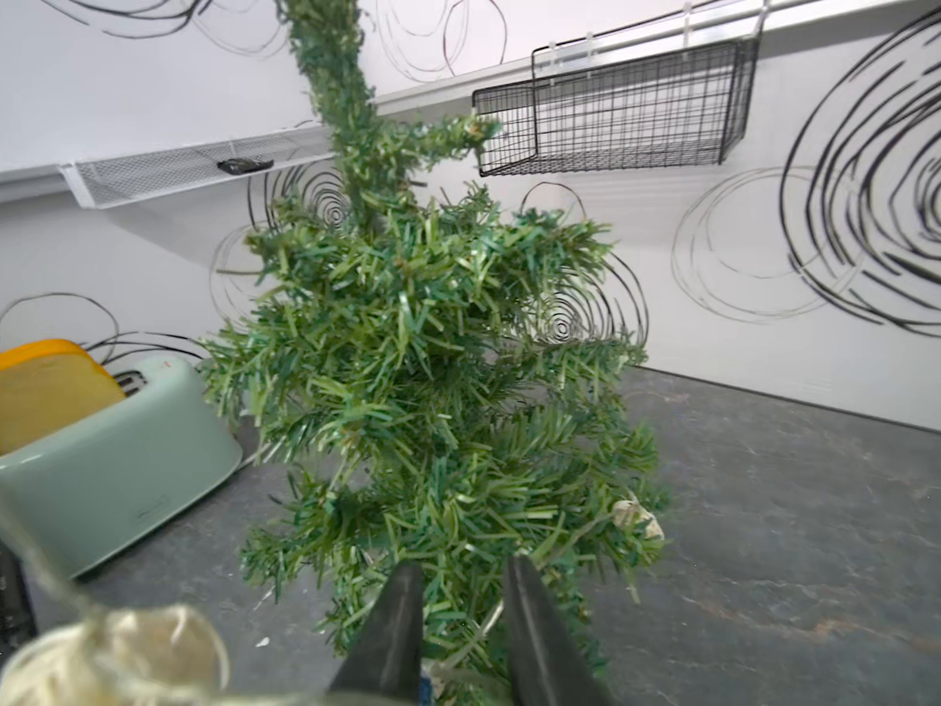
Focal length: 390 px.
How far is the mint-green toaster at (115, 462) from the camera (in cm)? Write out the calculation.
Actual span ~ 14.9 cm
Opposite edges: (86, 417), (156, 526)
Apparent span = sqrt((156 - 86)**2 + (526 - 417)**2) = 130 px
Depth = focal length * actual span / apparent span = 390 * 14.9 / 130 = 44.7 cm
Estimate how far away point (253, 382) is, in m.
0.156
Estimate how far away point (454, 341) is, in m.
0.156
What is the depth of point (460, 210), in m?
0.227
